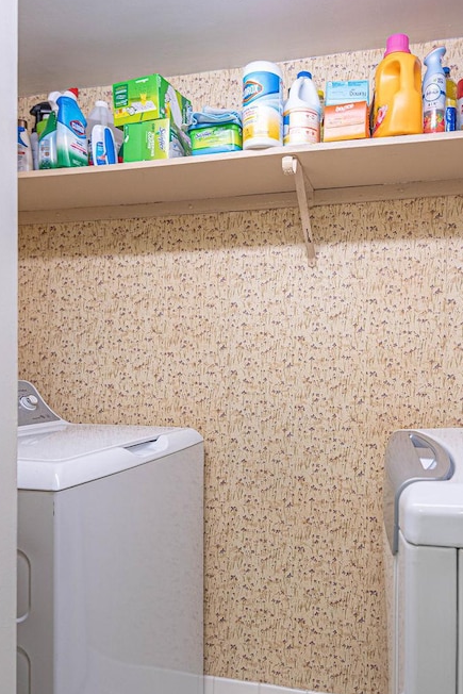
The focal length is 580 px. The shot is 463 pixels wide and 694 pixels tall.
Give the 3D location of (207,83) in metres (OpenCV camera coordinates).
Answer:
(-0.08, -0.89, 2.05)

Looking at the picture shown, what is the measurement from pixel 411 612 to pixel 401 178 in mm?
1377

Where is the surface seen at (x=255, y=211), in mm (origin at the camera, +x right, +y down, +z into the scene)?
(83, -444, 1963)

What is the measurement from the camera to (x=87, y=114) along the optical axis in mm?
2169

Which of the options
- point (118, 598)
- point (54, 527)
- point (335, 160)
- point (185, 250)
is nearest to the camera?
point (54, 527)

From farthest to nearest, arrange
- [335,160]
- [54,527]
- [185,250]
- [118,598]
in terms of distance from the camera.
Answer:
[185,250], [335,160], [118,598], [54,527]

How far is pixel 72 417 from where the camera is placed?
2112 mm

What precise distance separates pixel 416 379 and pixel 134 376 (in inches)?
37.5

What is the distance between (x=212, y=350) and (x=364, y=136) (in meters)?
0.80

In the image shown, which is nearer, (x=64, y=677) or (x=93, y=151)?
(x=64, y=677)

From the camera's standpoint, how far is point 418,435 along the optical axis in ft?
4.52

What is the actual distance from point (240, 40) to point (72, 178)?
666 millimetres

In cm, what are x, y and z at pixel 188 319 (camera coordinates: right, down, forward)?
(-14, -9, 200)

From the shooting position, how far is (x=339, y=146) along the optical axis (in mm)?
1558

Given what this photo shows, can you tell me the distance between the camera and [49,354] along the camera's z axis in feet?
7.04

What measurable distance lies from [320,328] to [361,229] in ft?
1.10

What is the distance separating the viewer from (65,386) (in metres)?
2.12

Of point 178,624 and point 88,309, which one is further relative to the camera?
point 88,309

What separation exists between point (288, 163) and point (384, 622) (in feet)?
4.48

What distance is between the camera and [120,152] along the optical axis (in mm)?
1909

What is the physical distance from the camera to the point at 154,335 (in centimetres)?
203

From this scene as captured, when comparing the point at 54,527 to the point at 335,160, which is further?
the point at 335,160

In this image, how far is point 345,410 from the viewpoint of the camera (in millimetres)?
1831
